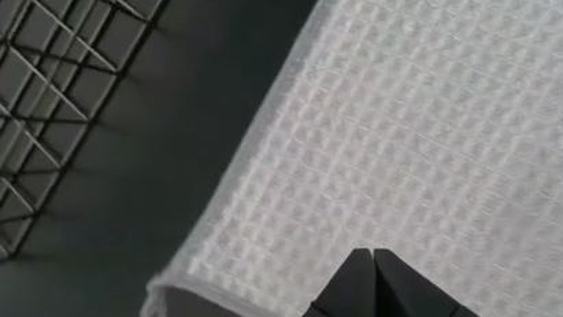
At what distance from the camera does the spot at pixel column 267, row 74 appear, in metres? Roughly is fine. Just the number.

0.19

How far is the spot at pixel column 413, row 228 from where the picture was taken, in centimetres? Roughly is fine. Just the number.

16

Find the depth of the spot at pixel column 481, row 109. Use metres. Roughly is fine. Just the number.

0.15

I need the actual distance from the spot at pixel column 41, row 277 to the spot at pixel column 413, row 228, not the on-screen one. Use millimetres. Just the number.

190

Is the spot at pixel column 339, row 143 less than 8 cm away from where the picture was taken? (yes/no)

no

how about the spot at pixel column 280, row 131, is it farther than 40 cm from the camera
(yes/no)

no

